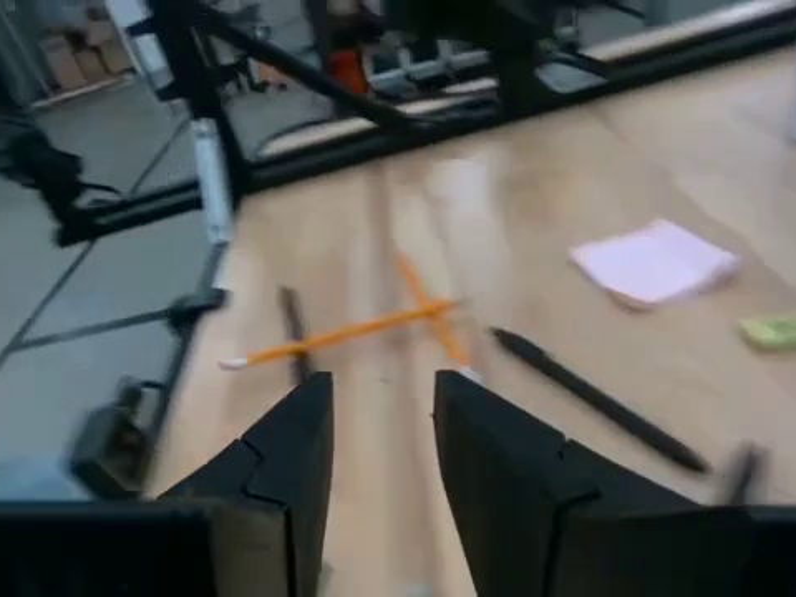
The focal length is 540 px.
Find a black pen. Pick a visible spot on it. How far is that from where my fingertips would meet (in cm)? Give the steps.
Where the fingertips would meet: pixel (381, 392), depth ≈ 10.9 cm
Black pen: pixel (516, 345), depth ≈ 34.1 cm
Ahead = object depth − fingertip depth = 34.1 − 10.9 = 23.2 cm
Right of the fingertips ≈ 10.9 cm
Down from the fingertips ≈ 1.0 cm
Total distance = √(ahead² + right² + down²) = √(23.2² + 10.9² + 1.0²) = 25.7 cm
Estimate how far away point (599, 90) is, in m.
0.601
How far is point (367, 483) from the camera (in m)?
0.303
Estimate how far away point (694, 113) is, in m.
0.517
